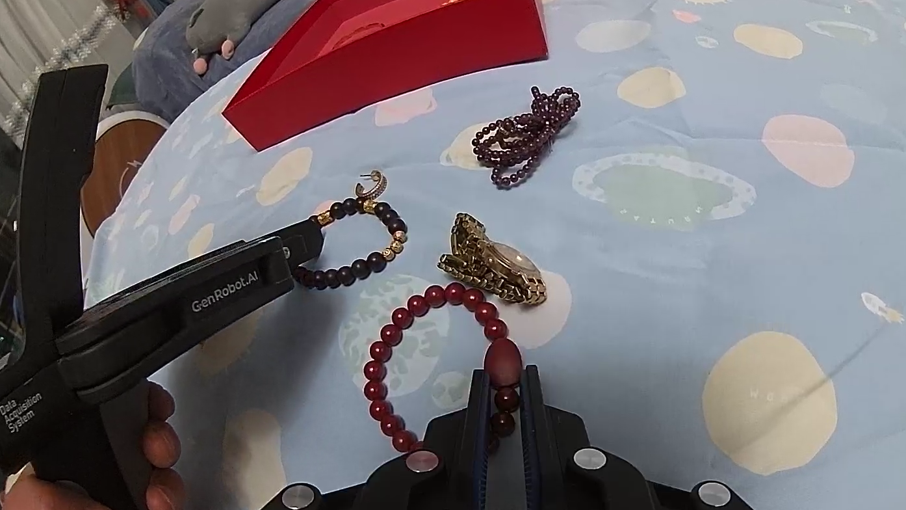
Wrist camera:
The camera is separated from the gold watch by 0.137 metres.
The gold watch has a width of 0.018 metres.
The depth of the red tray is 0.195 metres.
